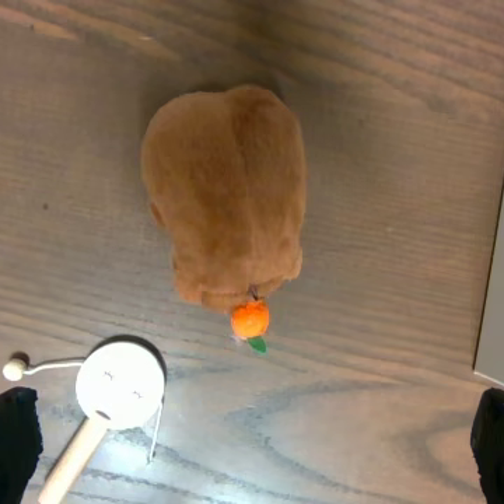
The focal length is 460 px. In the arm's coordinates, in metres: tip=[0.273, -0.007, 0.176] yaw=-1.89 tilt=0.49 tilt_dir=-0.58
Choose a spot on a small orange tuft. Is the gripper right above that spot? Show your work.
Small orange tuft: pixel (251, 315)
Going straight down, the gripper lands at: (206, 313)
Offset right in the picture ≈ 0.021 m
Offset up in the picture ≈ 0.005 m
Picture right, in the arm's axes = (cos(yaw), sin(yaw)) = (cos(-1.89), sin(-1.89)) = (-0.314, -0.949)
Picture up, in the arm's axes = (-sin(yaw), cos(yaw)) = (0.949, -0.314)
Move = offset right × picture right + offset up × picture up = 0.021 × (-0.314, -0.949) + 0.005 × (0.949, -0.314) = (-0.002, -0.021) m
Goal = tip + move = (0.273, -0.007) + (-0.002, -0.021) = (0.271, -0.028) m
Distance to move = √((-0.002)² + (-0.021)²) = 0.021 m
Lined up (within 0.02 m)? 0.021 ≥ 0.02, so no
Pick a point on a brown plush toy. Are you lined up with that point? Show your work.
Brown plush toy: pixel (223, 156)
Going straight down, the gripper lands at: (206, 313)
Offset right in the picture ≈ 0.002 m
Offset up in the picture ≈ 0.077 m
Picture right, in the arm's axes = (cos(yaw), sin(yaw)) = (cos(-1.89), sin(-1.89)) = (-0.314, -0.949)
Picture up, in the arm's axes = (-sin(yaw), cos(yaw)) = (0.949, -0.314)
Move = offset right × picture right + offset up × picture up = 0.002 × (-0.314, -0.949) + 0.077 × (0.949, -0.314) = (0.072, -0.026) m
Goal = tip + move = (0.273, -0.007) + (0.072, -0.026) = (0.345, -0.033) m
Distance to move = √(0.072² + (-0.026)²) = 0.077 m
Lined up (within 0.02 m)? 0.077 ≥ 0.02, so no
